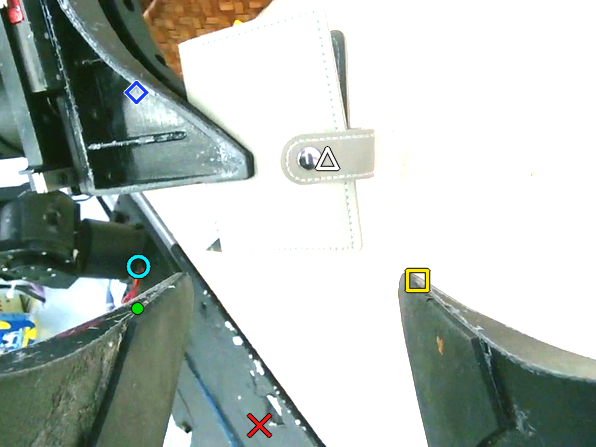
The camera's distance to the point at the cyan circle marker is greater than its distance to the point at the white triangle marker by 27.7 centimetres.
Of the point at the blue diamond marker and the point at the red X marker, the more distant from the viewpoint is the point at the red X marker.
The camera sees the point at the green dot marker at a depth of 10.6 centimetres.
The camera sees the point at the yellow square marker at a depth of 13.1 centimetres.
